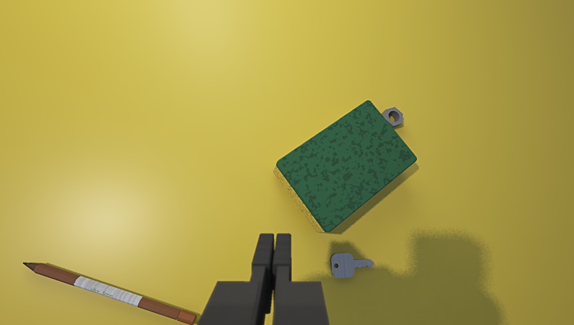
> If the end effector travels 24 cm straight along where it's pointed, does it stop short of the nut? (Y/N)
N.
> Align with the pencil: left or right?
Left.
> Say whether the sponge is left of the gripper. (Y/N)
N.
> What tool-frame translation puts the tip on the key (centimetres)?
Right: 5.8 cm / down: 5.9 cm / forward: 9.6 cm.
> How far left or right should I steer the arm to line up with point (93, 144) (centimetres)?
Left: 16.6 cm.
